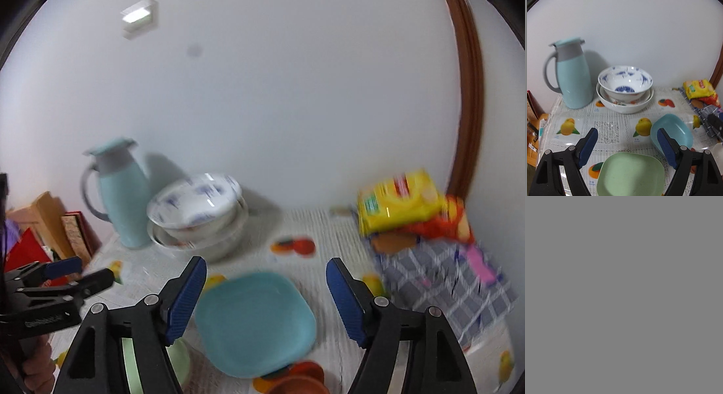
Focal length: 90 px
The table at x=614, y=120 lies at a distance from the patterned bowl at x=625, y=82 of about 0.168m.
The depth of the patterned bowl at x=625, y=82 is 0.377m.
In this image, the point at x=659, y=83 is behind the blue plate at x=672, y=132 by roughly 0.206m.
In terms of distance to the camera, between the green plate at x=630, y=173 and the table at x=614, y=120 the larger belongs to the table.
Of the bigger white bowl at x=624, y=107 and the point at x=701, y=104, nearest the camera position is the bigger white bowl at x=624, y=107.
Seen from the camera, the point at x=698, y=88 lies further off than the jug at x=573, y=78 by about 0.113m.
